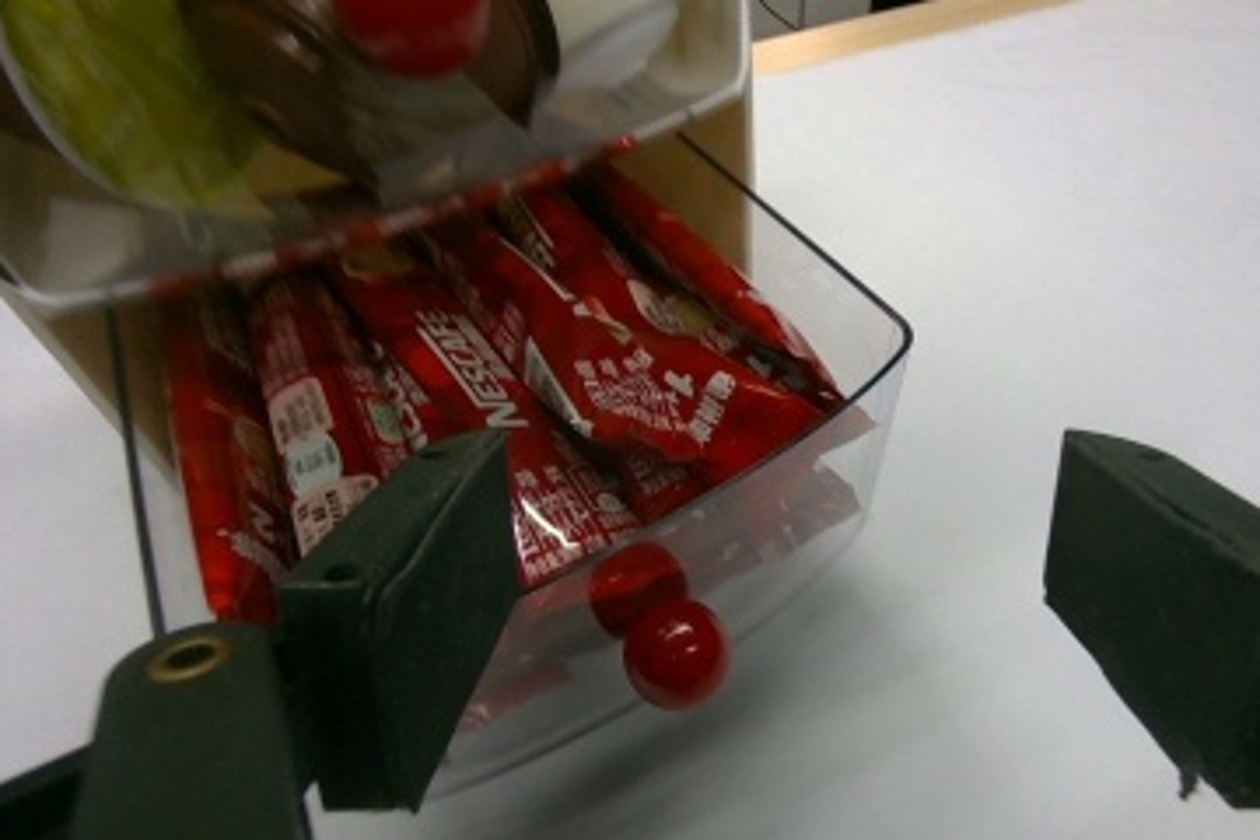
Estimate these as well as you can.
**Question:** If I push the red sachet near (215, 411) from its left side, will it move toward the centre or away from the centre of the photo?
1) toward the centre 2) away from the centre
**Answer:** 1

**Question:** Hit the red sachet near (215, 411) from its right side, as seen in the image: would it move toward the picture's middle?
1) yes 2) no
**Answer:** 2

